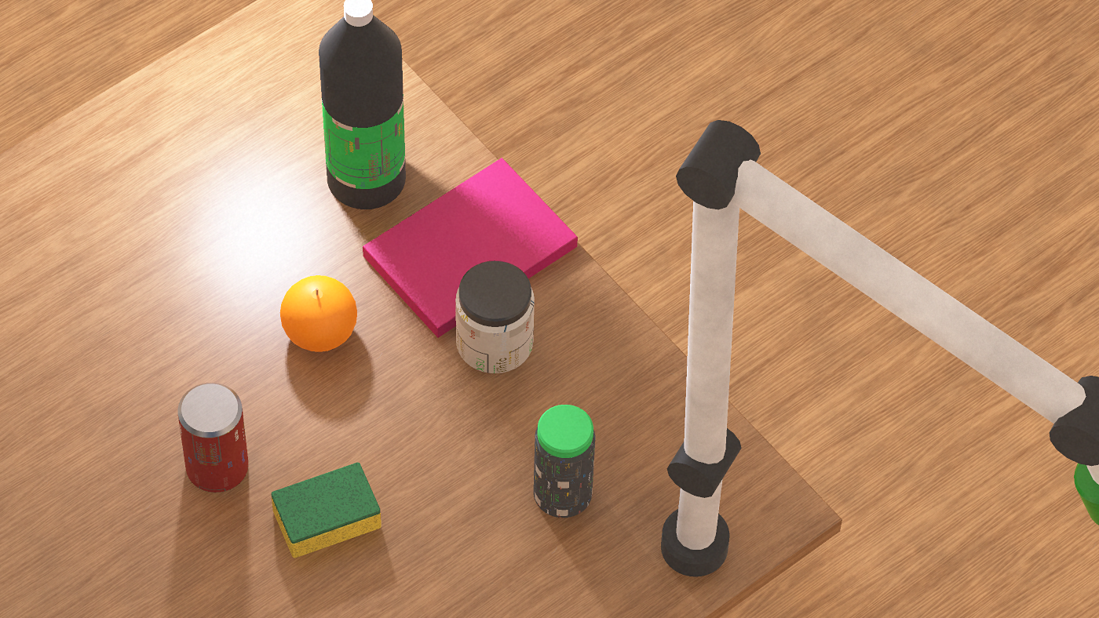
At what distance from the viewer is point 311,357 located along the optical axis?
12.045 ft

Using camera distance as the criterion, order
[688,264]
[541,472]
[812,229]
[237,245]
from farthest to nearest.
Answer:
1. [688,264]
2. [237,245]
3. [541,472]
4. [812,229]

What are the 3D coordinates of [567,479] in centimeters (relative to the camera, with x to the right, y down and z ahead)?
(1.9, 17.5, 349.6)

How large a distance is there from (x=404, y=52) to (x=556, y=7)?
0.228 meters

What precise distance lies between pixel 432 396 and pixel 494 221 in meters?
0.223

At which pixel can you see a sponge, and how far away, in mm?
[326, 510], 3527 mm

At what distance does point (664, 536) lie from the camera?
352.2 centimetres

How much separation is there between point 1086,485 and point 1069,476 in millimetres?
1428

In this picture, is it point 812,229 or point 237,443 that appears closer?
point 812,229

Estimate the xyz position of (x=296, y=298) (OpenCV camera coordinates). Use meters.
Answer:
(-0.269, -0.011, 3.627)

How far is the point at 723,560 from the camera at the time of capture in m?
3.534

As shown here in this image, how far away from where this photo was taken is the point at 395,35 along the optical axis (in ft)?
11.833

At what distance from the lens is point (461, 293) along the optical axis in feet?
11.783

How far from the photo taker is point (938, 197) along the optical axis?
4.655 meters

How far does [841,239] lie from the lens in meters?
2.955

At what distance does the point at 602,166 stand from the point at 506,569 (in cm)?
123.4

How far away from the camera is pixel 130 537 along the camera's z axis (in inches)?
139.70

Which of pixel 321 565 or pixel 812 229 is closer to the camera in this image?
pixel 812 229
